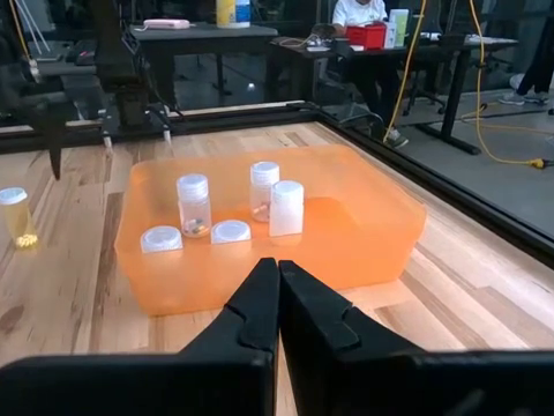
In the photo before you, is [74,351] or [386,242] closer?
[74,351]

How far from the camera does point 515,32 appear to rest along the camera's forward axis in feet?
12.72

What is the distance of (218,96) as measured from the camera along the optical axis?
3173 mm

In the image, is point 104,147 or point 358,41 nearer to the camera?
point 104,147

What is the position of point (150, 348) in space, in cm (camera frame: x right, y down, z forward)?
(-9.5, 10.5, 27.1)

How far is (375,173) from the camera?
395mm

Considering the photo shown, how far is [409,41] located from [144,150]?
2603mm

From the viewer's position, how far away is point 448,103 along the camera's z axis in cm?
328.3

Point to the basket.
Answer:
(356, 225)

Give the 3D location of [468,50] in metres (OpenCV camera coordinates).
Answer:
(1.454, -1.207, 2.982)

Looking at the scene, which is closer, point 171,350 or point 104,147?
point 171,350

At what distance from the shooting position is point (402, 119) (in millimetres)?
3647

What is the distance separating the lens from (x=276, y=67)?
3.20 meters

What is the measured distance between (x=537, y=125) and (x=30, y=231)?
4295 millimetres

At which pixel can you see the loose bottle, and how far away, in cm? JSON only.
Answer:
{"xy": [13, 217], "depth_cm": 36.1}

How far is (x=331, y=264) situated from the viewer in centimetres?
31.4

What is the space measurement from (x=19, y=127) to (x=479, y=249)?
0.79 meters

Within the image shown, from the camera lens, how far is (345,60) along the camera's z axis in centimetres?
270.1

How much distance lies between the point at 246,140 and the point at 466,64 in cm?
300.9
